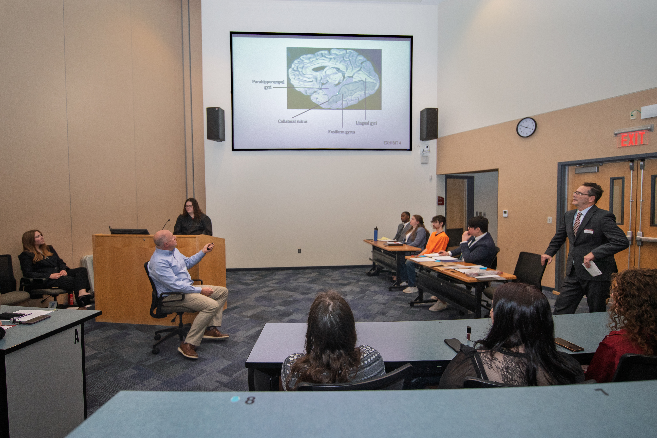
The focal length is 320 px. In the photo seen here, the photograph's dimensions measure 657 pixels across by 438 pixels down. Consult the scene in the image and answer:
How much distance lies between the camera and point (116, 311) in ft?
12.1

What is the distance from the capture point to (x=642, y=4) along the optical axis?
3717 mm

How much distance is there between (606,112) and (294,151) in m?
4.91

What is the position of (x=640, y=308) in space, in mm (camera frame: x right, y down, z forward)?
(1289, 371, 1307)

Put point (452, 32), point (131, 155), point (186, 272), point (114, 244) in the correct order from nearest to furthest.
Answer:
point (186, 272) < point (114, 244) < point (131, 155) < point (452, 32)

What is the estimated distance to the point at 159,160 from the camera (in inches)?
226

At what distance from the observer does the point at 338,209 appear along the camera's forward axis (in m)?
6.68

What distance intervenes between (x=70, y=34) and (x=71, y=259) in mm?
2955

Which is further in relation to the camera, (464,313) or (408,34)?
(408,34)

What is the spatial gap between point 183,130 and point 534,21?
6426 mm

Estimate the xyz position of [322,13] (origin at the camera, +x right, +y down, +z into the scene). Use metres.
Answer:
(-0.12, -4.09, 6.29)

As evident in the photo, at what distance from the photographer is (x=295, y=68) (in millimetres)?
6297

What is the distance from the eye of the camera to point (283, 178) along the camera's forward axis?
6.50m

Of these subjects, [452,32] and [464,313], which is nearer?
[464,313]

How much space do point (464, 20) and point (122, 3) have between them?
589 centimetres

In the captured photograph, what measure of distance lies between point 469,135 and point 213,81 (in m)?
5.08

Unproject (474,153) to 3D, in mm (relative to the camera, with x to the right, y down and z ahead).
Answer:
(2754, -1239, 5965)

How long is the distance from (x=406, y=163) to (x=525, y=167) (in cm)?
226

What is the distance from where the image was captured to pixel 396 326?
1.96 metres

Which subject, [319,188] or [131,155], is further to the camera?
[319,188]

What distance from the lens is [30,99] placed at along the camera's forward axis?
3.71 m

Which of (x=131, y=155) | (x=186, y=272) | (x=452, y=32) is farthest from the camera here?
(x=452, y=32)

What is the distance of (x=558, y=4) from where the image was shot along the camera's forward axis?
14.8ft
